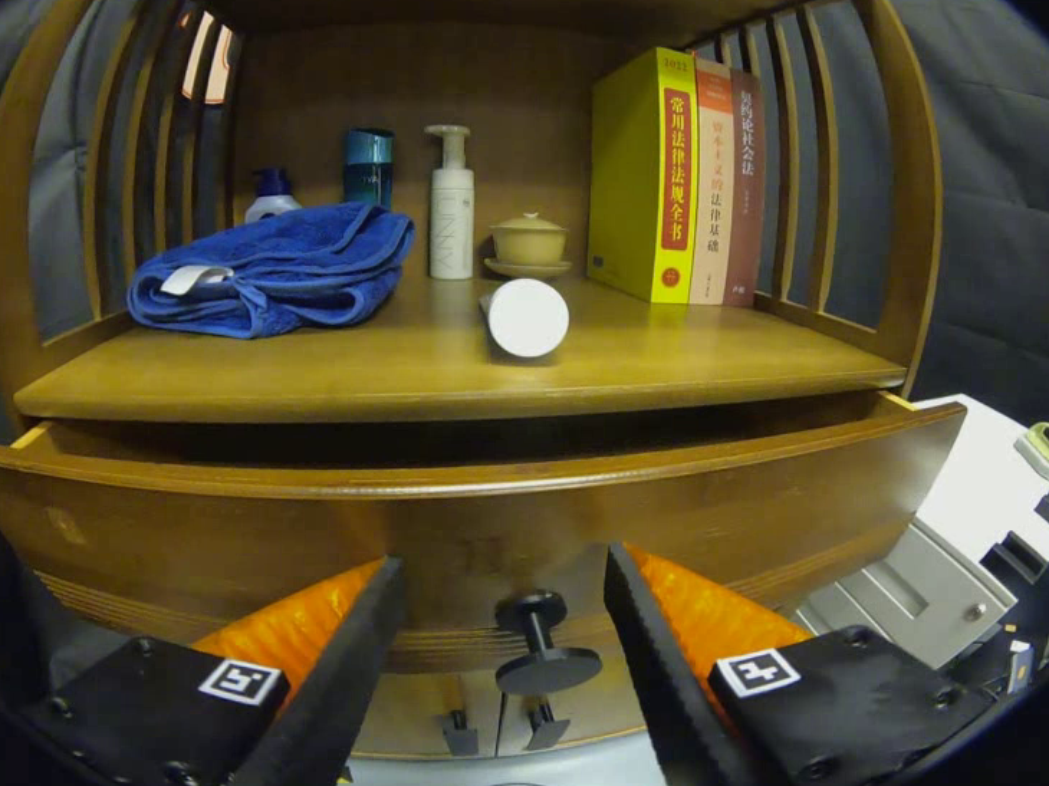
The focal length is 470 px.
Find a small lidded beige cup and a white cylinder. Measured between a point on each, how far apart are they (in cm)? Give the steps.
Small lidded beige cup: at (528, 240), depth ≈ 44.7 cm
White cylinder: at (526, 316), depth ≈ 21.9 cm
Gap across the image ≈ 12.3 cm
Depth gap = 44.7 - 21.9 = 22.8 cm
Distance = √(gap across the image² + depth gap²) = √(12.3² + 22.8²) = 25.9 cm
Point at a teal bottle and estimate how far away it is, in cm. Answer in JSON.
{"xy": [368, 167], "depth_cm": 41.9}
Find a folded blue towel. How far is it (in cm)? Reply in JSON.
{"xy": [273, 272], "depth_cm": 25.0}
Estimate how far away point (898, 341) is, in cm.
23.8
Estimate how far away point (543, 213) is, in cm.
49.7
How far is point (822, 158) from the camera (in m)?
0.282
